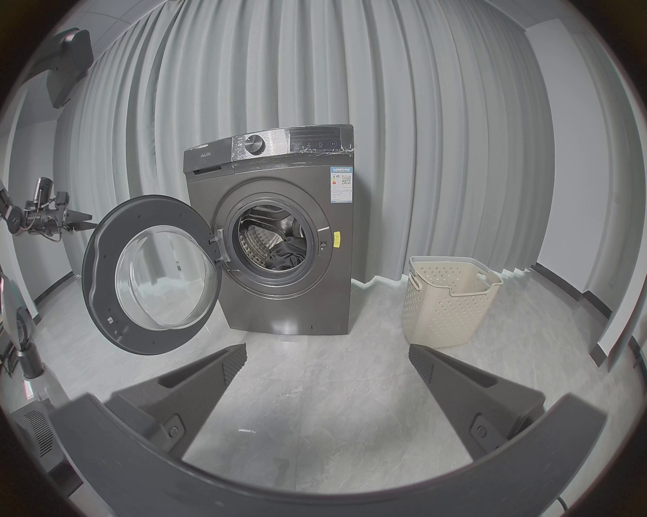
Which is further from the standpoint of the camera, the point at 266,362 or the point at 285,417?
the point at 266,362

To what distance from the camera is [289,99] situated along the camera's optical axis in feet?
2.481

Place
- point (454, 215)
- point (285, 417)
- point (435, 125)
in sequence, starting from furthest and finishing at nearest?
point (454, 215), point (435, 125), point (285, 417)

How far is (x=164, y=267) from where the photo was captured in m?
1.163

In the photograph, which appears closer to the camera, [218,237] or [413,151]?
[218,237]

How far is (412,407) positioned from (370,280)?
0.866m

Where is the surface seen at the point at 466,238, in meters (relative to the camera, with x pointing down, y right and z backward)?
(-0.140, 0.986, -1.002)

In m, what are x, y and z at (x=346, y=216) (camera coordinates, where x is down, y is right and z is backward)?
(-0.135, 0.071, -0.544)

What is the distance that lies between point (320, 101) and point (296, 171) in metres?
0.684

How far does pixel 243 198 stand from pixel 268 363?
25.74 inches

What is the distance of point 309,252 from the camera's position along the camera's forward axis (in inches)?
23.74

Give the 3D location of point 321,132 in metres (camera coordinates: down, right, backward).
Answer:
(-0.367, -0.008, -0.439)

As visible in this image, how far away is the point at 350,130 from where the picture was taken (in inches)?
17.10

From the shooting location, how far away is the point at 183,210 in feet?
1.430

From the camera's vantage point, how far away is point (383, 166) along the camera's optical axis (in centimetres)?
93.7

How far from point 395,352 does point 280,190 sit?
0.787 meters

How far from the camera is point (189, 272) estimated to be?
4.042ft

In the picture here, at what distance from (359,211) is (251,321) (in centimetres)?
84.3

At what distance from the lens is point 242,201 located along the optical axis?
537mm

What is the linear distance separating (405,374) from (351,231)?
594 mm

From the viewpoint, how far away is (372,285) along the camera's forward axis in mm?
1173

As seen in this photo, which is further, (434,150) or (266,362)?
(434,150)

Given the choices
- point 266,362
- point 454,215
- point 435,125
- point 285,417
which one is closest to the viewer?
point 285,417
